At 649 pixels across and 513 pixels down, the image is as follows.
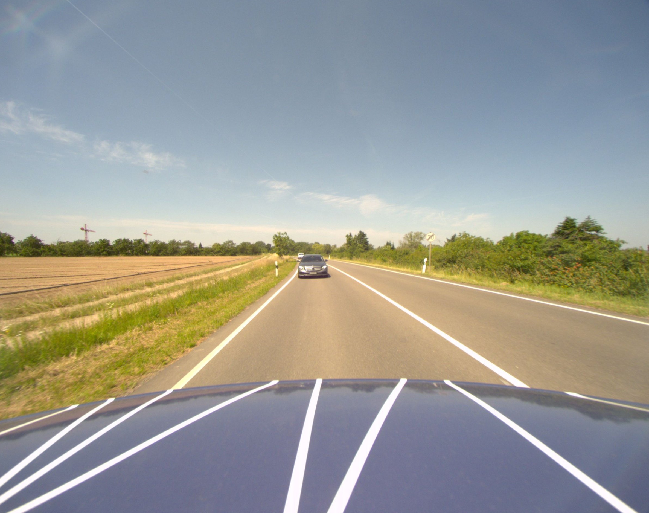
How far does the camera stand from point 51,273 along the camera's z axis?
824 inches

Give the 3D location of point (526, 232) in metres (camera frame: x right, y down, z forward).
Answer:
(44.14, -5.22, 55.60)

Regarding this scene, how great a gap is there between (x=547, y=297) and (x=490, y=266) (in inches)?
223

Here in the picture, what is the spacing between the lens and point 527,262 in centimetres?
1321

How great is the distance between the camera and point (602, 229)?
42.4 meters

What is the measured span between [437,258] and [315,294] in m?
13.6

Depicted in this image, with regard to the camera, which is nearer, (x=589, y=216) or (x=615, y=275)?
(x=615, y=275)

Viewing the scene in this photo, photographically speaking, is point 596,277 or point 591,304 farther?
point 596,277

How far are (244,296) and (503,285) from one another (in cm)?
1210

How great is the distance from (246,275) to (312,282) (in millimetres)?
4985

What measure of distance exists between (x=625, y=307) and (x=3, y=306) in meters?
19.2

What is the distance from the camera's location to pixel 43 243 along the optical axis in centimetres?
7167

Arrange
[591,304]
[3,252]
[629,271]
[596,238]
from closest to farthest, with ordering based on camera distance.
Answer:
[591,304]
[629,271]
[596,238]
[3,252]

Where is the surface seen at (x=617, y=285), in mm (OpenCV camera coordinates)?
(10092, 998, 8838)

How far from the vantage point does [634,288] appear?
8319 millimetres

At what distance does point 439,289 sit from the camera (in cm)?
1035

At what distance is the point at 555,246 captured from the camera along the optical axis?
4533cm

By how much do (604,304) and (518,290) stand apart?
8.86 ft

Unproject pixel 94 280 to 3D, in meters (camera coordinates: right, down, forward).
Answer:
(-14.46, 1.51, 15.27)

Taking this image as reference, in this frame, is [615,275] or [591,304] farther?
[615,275]

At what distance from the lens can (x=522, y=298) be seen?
844 cm

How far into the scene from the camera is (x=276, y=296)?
386 inches

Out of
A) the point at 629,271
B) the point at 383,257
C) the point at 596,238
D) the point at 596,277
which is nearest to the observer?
the point at 596,277
